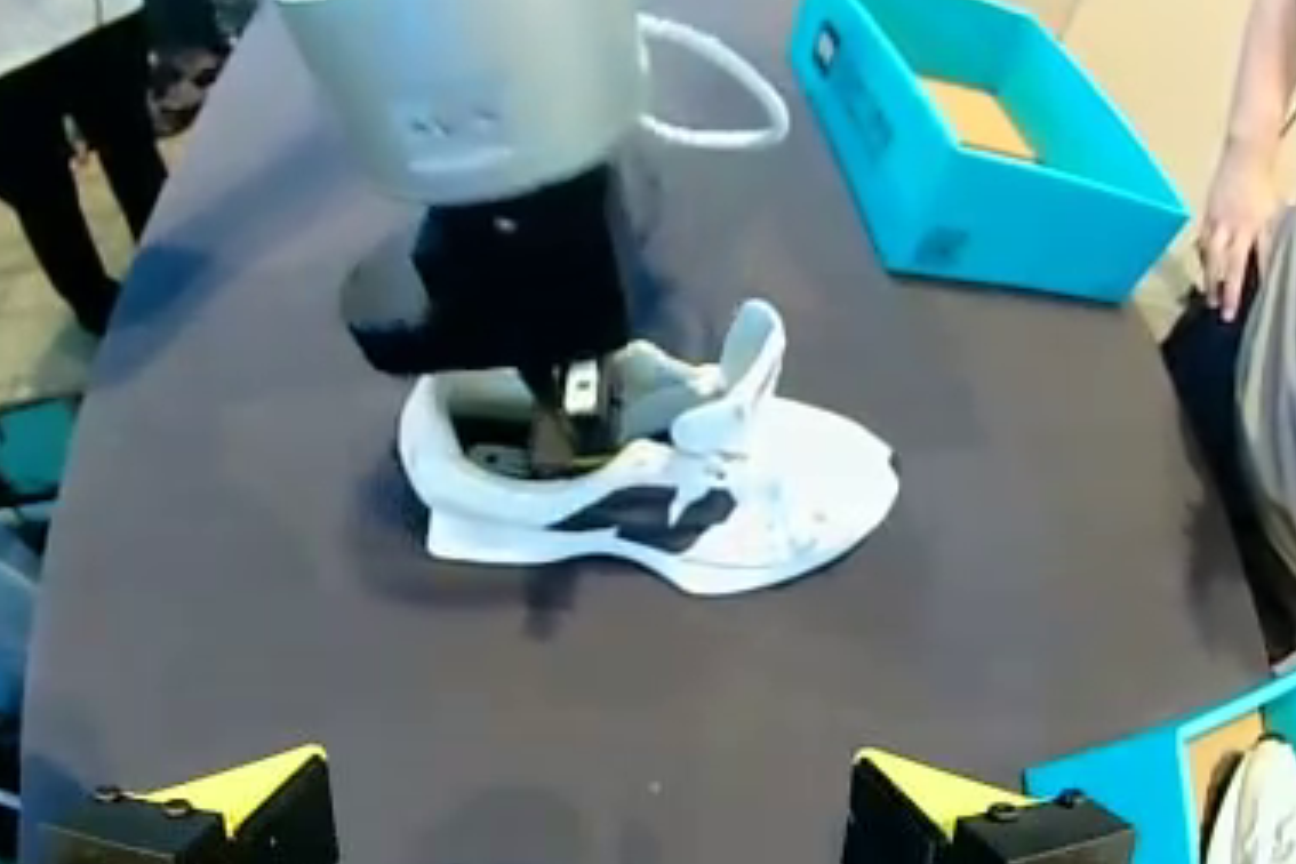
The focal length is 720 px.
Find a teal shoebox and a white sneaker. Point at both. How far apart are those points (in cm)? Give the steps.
Teal shoebox: pixel (1037, 204), depth ~ 46.9 cm
White sneaker: pixel (738, 488), depth ~ 38.0 cm
Offset across the image ~ 36.5 cm
Depth offset = 46.9 - 38.0 = 8.9 cm
Straight-line distance = sqrt(offset across the image**2 + depth offset**2) = sqrt(36.5**2 + 8.9**2) = 37.6 cm
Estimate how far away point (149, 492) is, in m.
0.421
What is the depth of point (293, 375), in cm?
46.7
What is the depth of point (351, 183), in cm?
55.4
